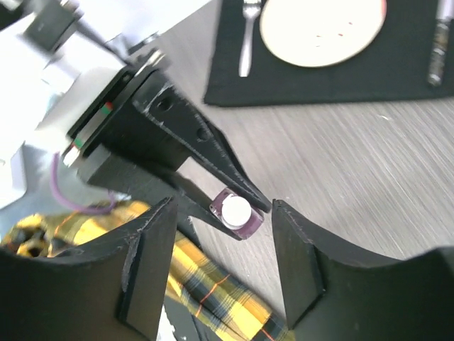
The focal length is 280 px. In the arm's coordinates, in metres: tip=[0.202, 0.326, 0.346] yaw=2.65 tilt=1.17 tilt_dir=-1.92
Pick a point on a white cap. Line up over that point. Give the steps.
White cap: pixel (237, 209)
Spot straight below the gripper: (237, 211)
Error right in the picture ≈ 0.000 m
Error up in the picture ≈ 0.001 m
Picture right, in the arm's axes = (cos(yaw), sin(yaw)) = (cos(2.65), sin(2.65)) = (-0.882, 0.472)
Picture up, in the arm's axes = (-sin(yaw), cos(yaw)) = (-0.472, -0.882)
Move = error right · picture right + error up · picture up = 0.000 · (-0.882, 0.472) + 0.001 · (-0.472, -0.882) = (0.000, -0.001) m
Goal = tip + move = (0.202, 0.326) + (0.000, -0.001) = (0.202, 0.325) m
Distance to move = √(0.000² + (-0.001)²) = 0.001 m
Already lined up (within 0.02 m)? 0.001 < 0.02, so yes
